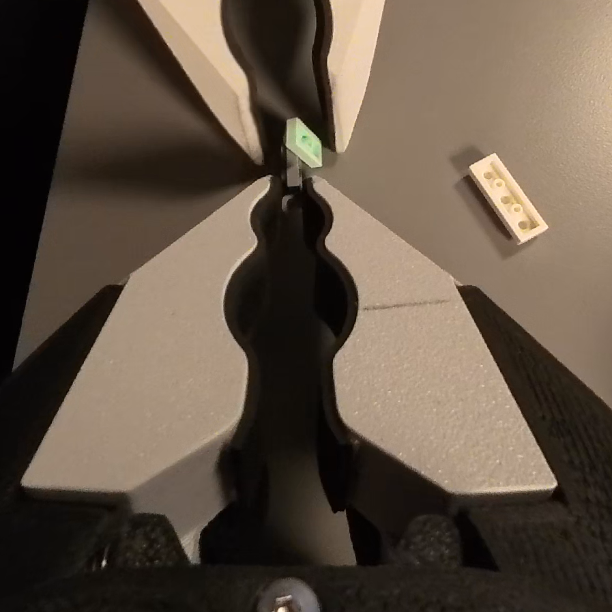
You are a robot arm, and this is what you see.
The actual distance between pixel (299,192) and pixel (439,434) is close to 9.2 cm.
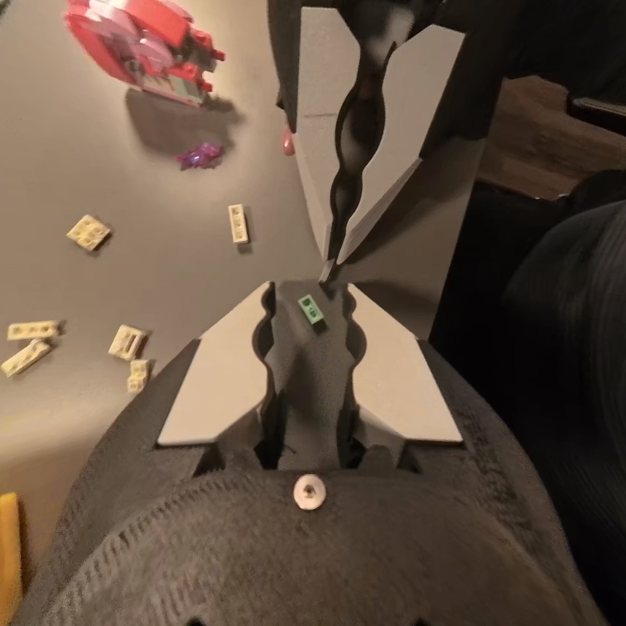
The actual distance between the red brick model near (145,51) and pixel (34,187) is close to 10.7 cm.
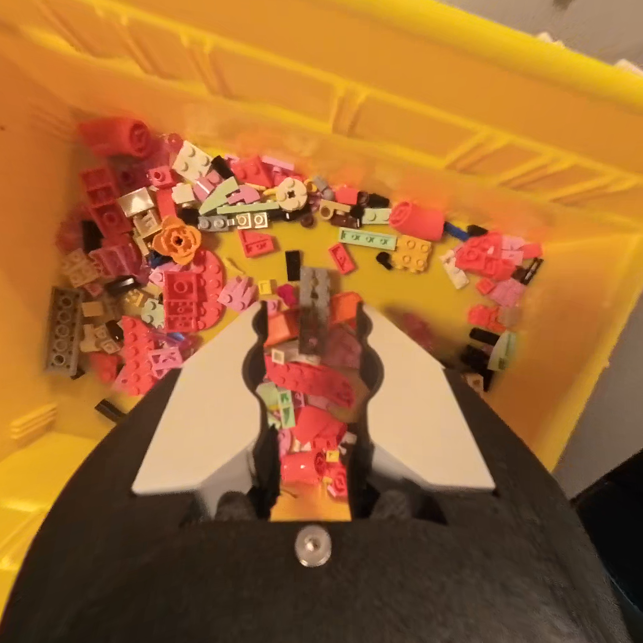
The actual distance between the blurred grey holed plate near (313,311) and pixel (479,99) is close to 10.8 cm.
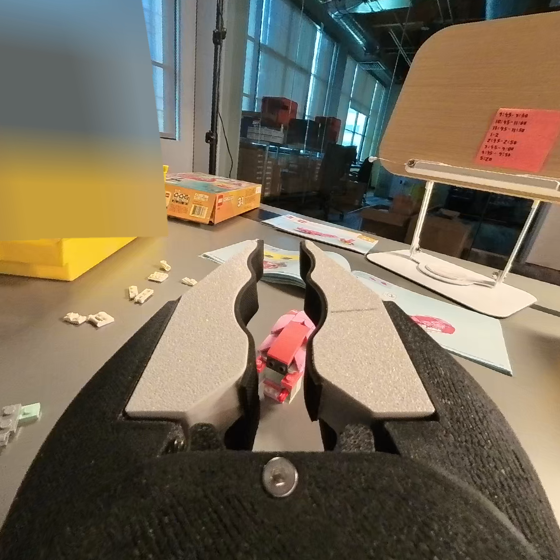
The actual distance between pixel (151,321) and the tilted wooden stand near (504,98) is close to 54.1 cm.
